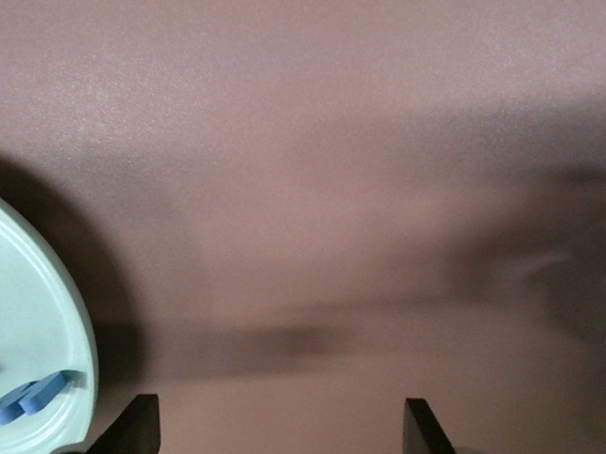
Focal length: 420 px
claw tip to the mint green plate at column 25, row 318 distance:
5.9 inches
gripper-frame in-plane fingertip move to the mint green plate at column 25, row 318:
left: 5.4 inches and up: 1.1 inches
